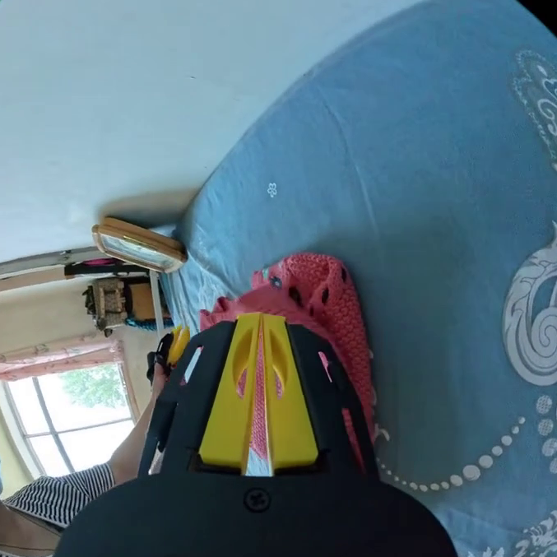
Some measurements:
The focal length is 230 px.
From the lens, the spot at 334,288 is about 0.26 m away.
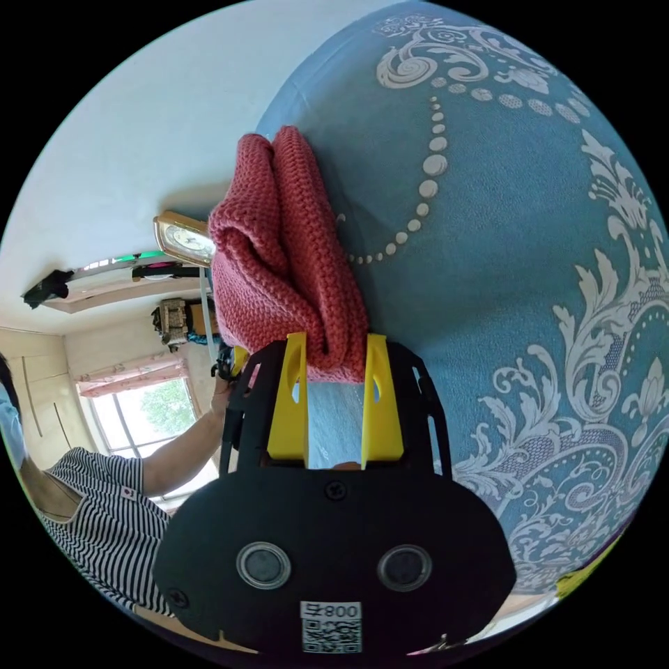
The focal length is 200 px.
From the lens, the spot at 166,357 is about 2.54 m away.
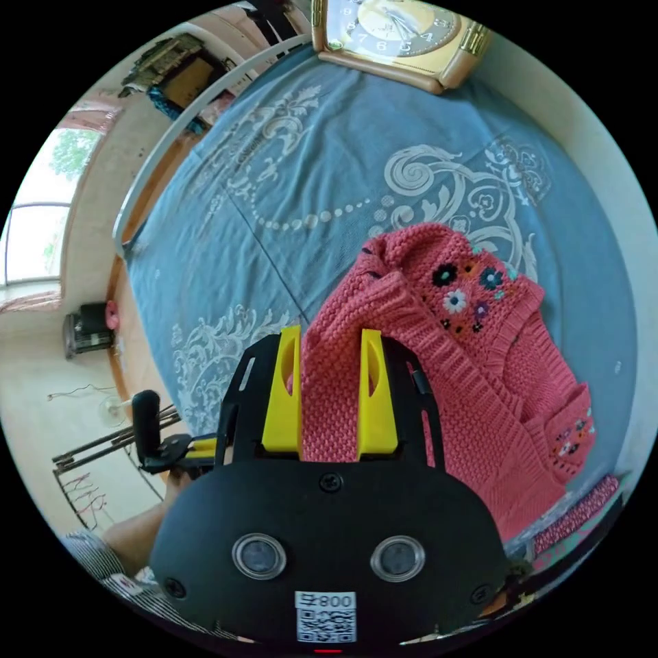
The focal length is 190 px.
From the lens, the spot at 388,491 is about 0.04 m away.
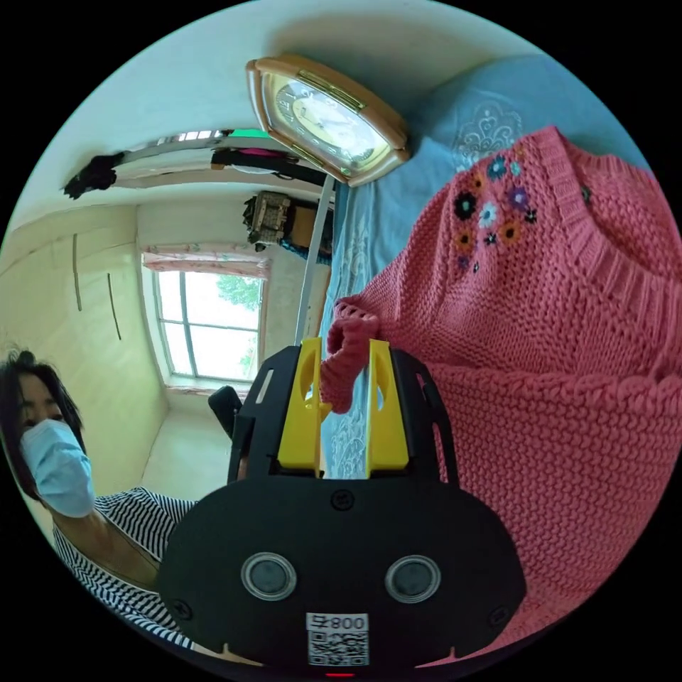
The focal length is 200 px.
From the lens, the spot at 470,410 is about 0.15 m away.
